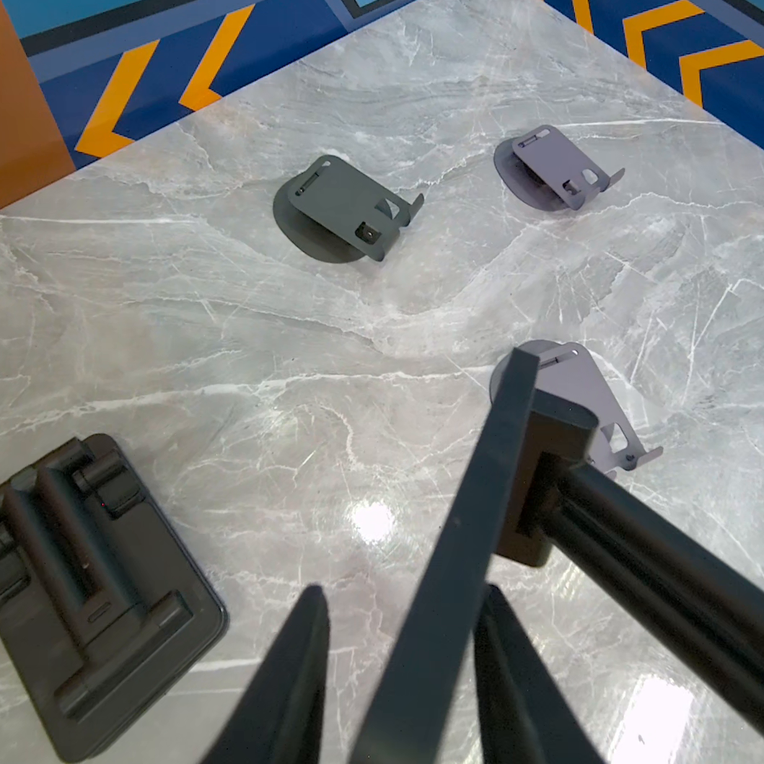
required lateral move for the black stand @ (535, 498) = right
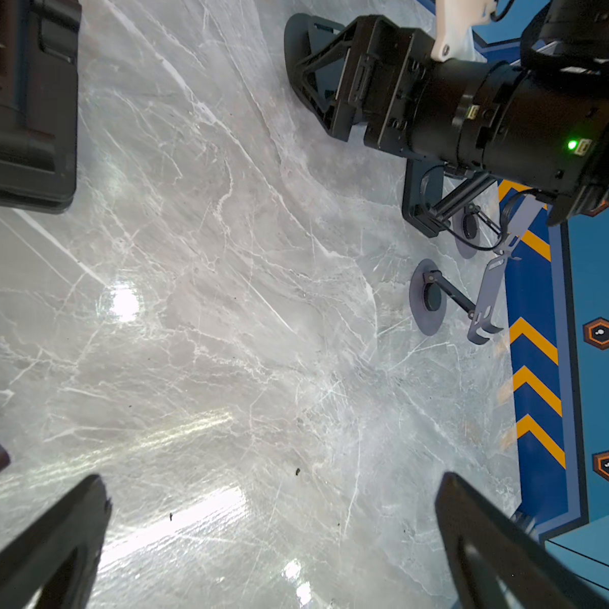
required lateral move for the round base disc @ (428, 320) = right
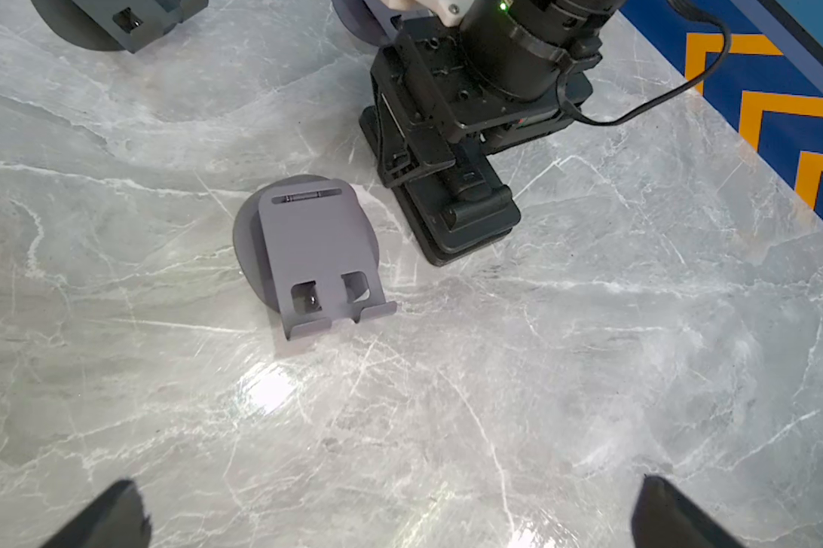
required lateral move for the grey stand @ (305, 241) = left
